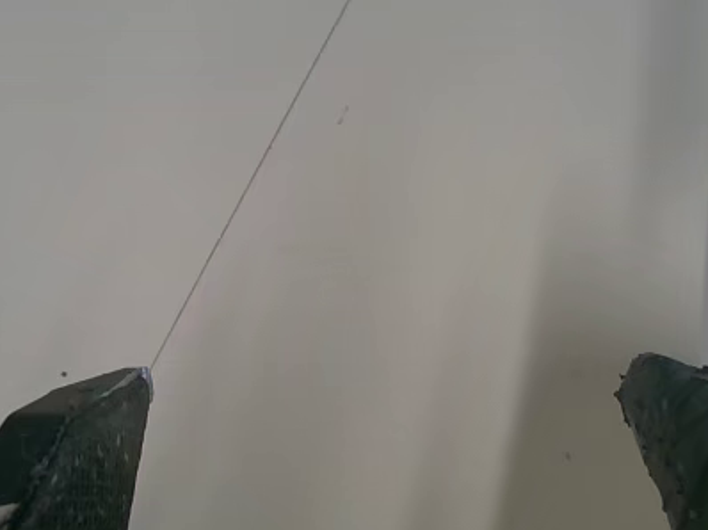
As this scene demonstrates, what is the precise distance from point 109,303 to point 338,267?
0.083m

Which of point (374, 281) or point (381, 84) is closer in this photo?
point (374, 281)

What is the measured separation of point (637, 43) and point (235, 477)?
0.249 metres

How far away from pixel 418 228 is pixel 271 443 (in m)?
0.096

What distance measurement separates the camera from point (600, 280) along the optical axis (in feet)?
0.792

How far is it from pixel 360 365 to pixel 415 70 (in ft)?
0.485

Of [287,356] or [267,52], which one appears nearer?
[287,356]

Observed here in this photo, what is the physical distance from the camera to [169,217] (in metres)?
0.270

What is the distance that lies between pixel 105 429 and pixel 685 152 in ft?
0.838

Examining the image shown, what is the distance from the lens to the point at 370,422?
21.6cm

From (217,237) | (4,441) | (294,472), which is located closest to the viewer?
(4,441)

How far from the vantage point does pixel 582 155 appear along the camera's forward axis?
0.906ft

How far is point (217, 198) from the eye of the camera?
0.902 ft

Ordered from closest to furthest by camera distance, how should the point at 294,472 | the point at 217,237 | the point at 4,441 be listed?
the point at 4,441
the point at 294,472
the point at 217,237

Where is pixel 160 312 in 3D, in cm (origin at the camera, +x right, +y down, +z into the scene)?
(-6.8, 1.7, 24.5)

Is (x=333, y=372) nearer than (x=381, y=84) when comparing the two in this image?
Yes

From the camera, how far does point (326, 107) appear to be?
303 mm

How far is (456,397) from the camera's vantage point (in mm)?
219

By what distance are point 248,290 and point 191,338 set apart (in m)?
0.026

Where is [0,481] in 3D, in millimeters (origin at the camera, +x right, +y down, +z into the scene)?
(-34, 21, 64)

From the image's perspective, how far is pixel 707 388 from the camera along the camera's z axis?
8.3cm

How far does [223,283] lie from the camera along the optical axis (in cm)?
25.1

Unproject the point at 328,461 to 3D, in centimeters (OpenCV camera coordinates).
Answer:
(-0.8, 6.0, 20.9)
